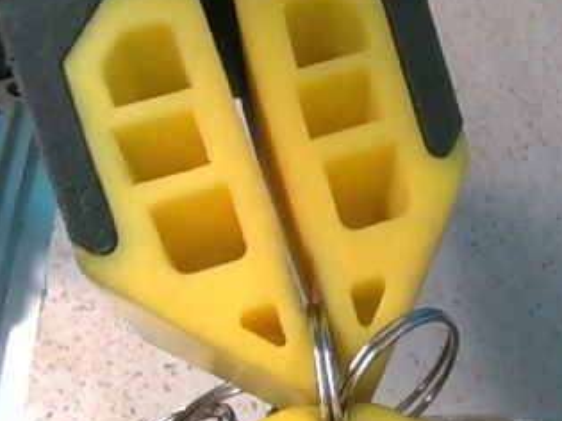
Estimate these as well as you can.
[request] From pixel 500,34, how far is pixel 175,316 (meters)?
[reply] 0.481 m.
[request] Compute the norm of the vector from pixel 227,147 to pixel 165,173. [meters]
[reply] 0.011 m.
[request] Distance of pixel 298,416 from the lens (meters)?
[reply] 0.087 m.
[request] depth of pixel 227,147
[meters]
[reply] 0.093 m.
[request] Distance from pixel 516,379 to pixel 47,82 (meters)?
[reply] 0.309 m.
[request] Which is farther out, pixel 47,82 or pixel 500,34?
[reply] Pixel 500,34.
